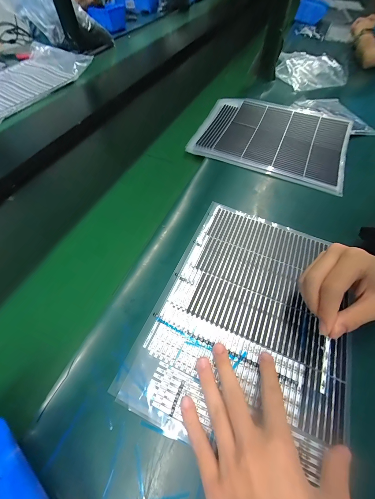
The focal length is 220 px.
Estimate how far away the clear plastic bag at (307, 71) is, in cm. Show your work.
Edges: (275, 72), (346, 73)
Actual size: about 21.3 cm
Size in the image = sqrt((346 - 275)^2 + (73 - 72)^2) = 71 px
Distance = focal length * actual size / size in the image = 220 * 21.3 / 71 = 66.0 cm
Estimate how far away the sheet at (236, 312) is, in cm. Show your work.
Edges: (266, 220), (187, 444)
Actual size: about 31.0 cm
Size in the image = sqrt((266 - 187)^2 + (444 - 220)^2) = 238 px
Distance = focal length * actual size / size in the image = 220 * 31.0 / 238 = 28.7 cm
